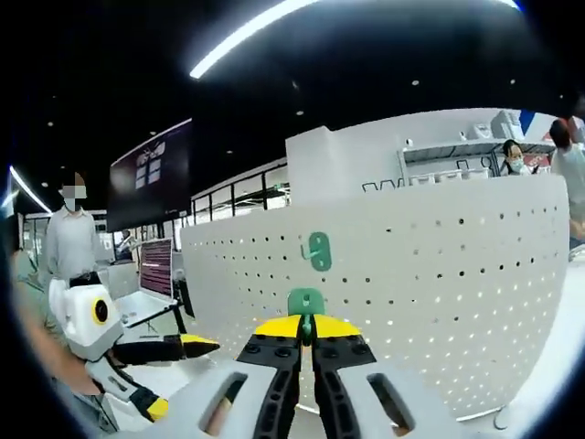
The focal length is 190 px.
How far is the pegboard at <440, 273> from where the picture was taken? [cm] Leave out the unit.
15.2

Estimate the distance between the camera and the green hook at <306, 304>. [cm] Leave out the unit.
12.0

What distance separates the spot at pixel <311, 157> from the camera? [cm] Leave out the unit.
279.2

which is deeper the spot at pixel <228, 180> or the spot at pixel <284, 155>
spot at pixel <228, 180>

